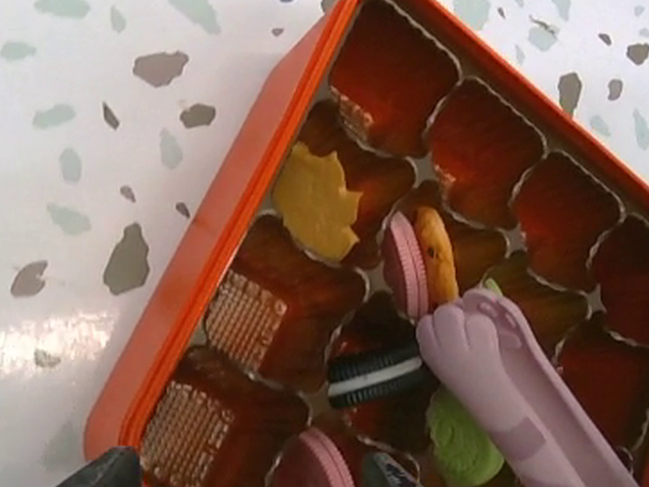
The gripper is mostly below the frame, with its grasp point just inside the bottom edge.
**Question:** I want to know the distance between the gripper fingertips and the orange cookie located at x=429, y=224.
**Answer:** Right now, the orange cookie located at x=429, y=224 is 11.6 cm from the gripper tips.

**Question:** State the distance between the gripper fingertips and the orange box located at x=389, y=86.
**Answer:** The orange box located at x=389, y=86 is located 16.6 cm from the end effector's fingertips.

